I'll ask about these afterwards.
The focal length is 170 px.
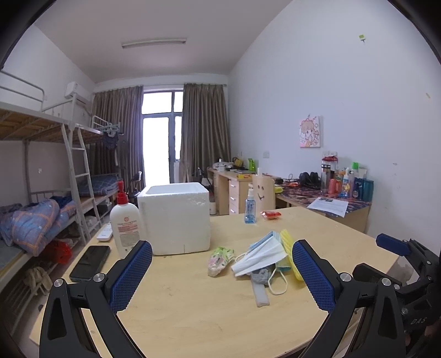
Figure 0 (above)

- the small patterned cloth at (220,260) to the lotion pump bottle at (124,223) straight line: 24 cm.
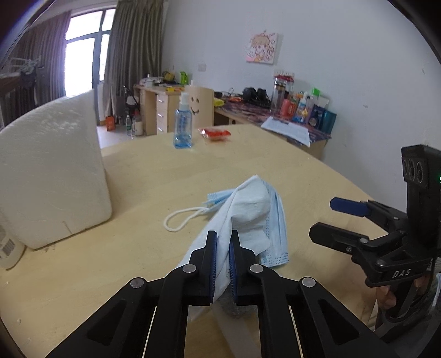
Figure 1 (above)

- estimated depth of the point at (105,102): 236 cm.
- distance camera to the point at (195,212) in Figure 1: 23 cm.
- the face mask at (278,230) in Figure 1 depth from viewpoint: 16 cm.
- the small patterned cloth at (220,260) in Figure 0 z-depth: 34 cm.
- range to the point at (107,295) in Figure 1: 12 cm.
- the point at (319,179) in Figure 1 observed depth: 36 cm.
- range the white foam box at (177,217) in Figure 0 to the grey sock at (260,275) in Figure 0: 23 cm.
